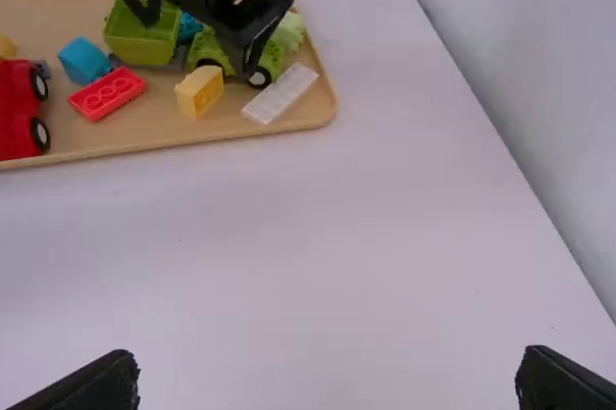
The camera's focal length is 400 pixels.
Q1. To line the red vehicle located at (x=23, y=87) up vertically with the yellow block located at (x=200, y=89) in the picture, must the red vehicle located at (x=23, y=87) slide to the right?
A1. yes

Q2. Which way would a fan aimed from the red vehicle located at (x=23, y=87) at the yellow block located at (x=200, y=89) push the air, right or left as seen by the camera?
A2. right

